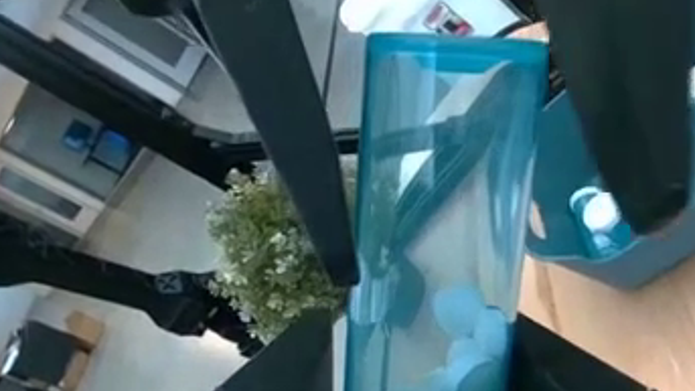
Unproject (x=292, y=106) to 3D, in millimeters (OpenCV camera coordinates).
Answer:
(-7, -11, 79)

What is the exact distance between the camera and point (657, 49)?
0.07 metres

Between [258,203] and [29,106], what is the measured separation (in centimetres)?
522.0

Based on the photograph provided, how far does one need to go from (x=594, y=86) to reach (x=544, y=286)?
47.3 centimetres

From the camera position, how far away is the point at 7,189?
5.05m

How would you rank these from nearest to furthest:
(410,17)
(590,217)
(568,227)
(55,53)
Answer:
(590,217) → (568,227) → (55,53) → (410,17)

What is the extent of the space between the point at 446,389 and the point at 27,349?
530.5cm

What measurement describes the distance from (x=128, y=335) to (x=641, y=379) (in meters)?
5.04

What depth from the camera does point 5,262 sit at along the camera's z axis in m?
0.79

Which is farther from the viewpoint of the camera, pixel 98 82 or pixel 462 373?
pixel 98 82

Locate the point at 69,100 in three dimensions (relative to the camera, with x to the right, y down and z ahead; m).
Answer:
(-0.276, -0.094, 0.650)

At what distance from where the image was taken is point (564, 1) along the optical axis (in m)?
0.09

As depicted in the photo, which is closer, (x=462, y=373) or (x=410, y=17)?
(x=462, y=373)

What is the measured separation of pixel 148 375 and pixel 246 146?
3.80 metres

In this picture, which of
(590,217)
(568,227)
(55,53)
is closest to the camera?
(590,217)

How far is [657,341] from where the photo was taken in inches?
16.40

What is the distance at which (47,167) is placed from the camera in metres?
5.18

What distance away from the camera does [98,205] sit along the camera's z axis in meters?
5.27

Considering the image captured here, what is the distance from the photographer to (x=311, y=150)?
79mm

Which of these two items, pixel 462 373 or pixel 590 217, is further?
pixel 590 217

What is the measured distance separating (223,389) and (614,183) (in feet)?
0.17

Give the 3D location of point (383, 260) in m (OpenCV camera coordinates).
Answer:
(0.005, 0.009, 0.087)

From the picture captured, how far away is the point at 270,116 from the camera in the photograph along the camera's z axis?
79mm
